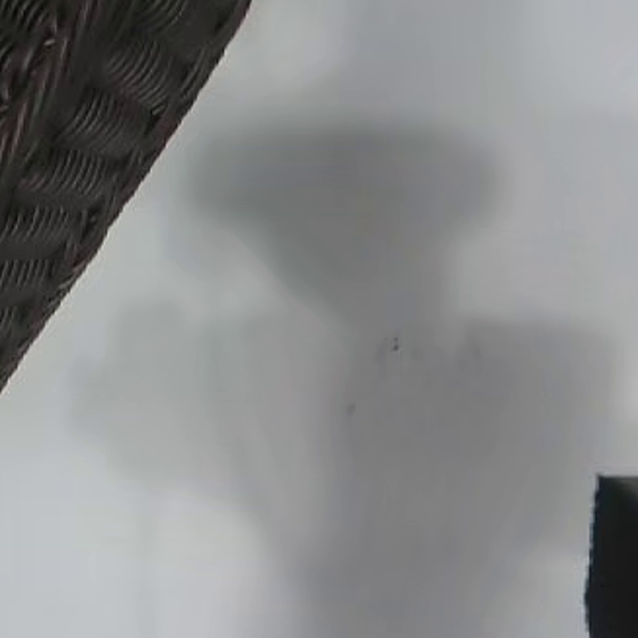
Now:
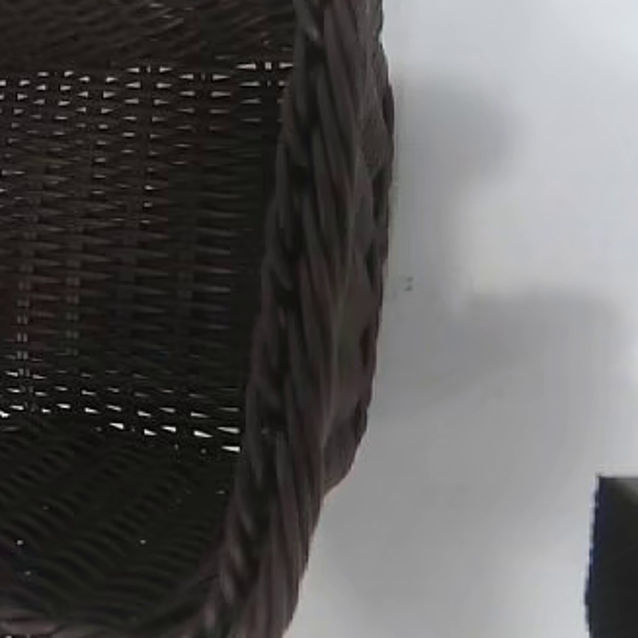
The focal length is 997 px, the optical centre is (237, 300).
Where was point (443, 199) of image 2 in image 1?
[429, 245]
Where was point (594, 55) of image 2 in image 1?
[579, 107]
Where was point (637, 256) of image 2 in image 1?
[619, 307]
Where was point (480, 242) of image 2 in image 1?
[465, 289]
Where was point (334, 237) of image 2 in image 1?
moved
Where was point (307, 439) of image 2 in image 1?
moved
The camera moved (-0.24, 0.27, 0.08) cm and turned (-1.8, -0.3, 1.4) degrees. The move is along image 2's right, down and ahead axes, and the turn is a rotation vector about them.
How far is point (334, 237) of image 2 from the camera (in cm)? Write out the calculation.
Same point in image 1: it moved, so can't triangulate
Depth by eye ≈ 17.9 cm
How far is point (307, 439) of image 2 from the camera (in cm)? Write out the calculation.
Same point in image 1: it moved, so can't triangulate
Depth by eye ≈ 18.1 cm
